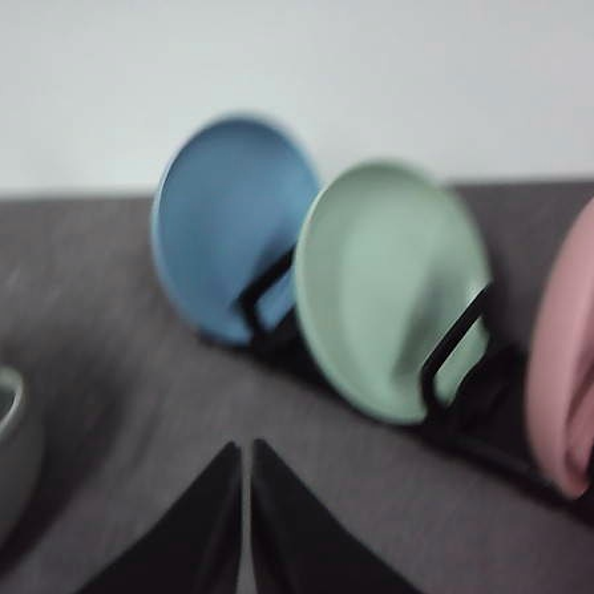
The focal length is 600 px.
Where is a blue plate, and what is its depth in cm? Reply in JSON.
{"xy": [237, 192], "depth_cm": 53.8}
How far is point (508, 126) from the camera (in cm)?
66.3
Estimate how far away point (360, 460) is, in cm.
45.8
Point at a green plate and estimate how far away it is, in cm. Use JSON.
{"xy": [390, 255], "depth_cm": 47.5}
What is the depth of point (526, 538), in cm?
39.2
